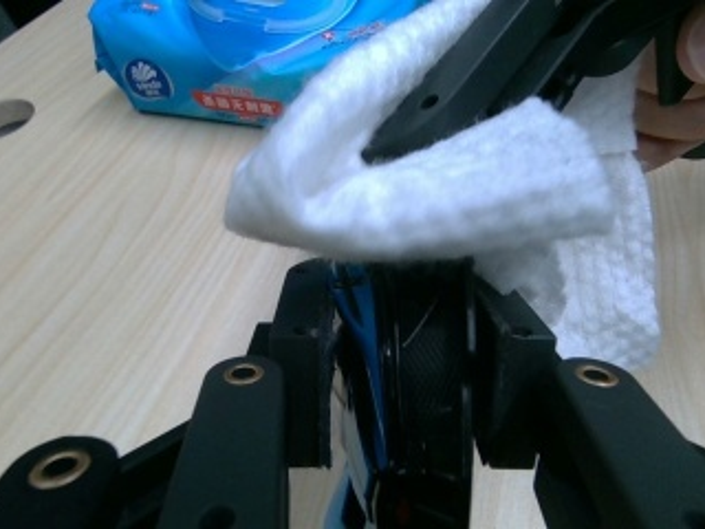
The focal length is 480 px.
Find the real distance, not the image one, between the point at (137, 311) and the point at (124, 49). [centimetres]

16.9 centimetres

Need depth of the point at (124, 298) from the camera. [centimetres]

23.6 centimetres

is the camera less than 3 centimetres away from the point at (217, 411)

No

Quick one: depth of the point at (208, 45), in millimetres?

278 millimetres

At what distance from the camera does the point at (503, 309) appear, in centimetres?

8.0 centimetres

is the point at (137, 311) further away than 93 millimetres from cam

Yes

